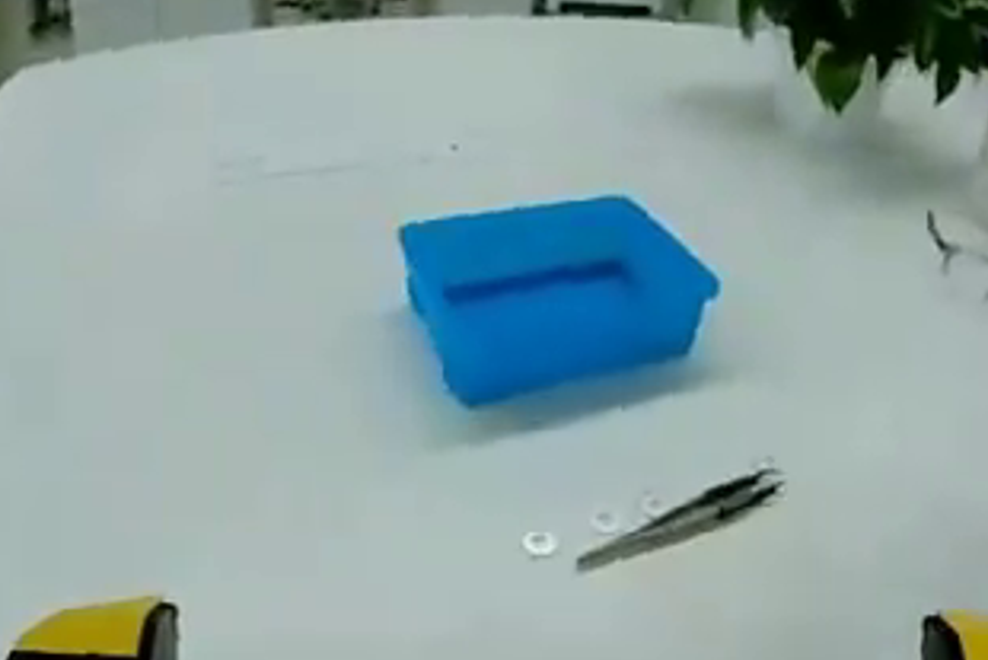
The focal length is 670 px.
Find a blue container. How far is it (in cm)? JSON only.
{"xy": [552, 298], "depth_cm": 42.1}
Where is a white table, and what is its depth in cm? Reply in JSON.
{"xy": [141, 419], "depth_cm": 30.7}
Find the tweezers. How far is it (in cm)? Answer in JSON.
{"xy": [680, 521], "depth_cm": 29.8}
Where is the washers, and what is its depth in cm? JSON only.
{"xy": [600, 527], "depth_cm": 29.3}
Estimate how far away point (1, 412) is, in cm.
28.7
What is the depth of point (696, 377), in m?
0.379
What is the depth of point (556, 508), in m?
0.299
